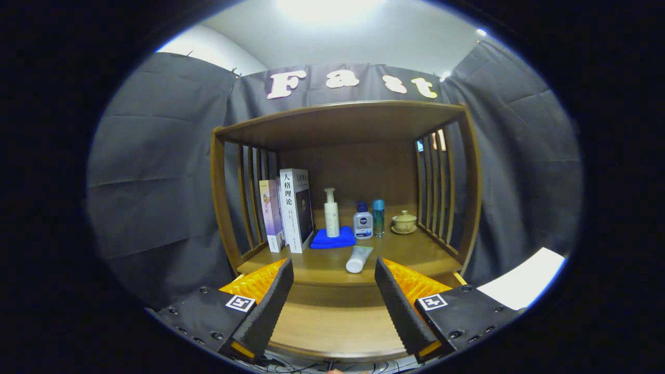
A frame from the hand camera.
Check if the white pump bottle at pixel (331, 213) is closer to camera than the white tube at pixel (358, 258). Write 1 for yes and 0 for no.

0

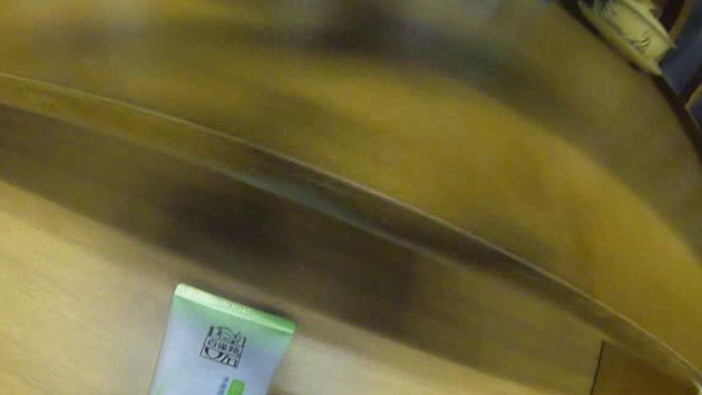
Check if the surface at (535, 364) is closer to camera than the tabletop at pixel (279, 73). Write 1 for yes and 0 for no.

0

